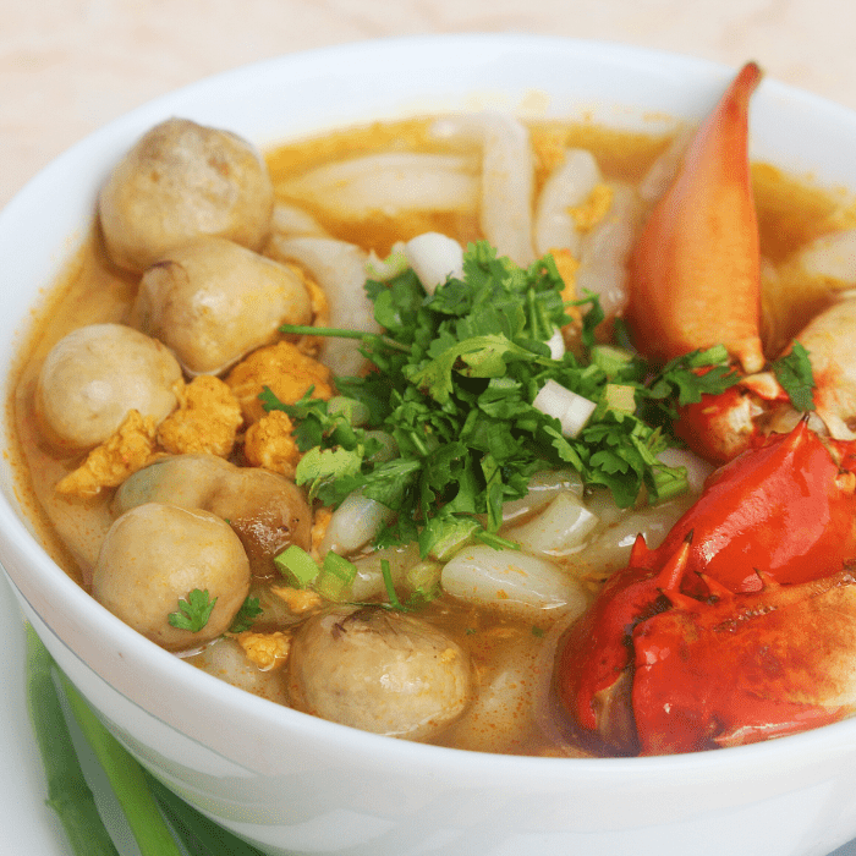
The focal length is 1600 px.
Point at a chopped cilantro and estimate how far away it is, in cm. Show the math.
Location: (487, 404)
Opposite edges: (267, 407), (733, 378)
Span in pixels = sqrt((733 - 267)**2 + (407 - 378)**2) = 467 px
True span ~ 7.5 cm
Depth = focal length * true span / span in pixels = 1600 * 7.5 / 467 = 25.7 cm
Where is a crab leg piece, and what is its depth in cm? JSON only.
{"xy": [793, 647], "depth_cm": 22.2}
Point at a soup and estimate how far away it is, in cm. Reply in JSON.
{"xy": [564, 520], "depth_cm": 25.6}
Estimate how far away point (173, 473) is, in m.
0.249
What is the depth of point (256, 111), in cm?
31.8
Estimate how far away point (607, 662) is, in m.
0.226
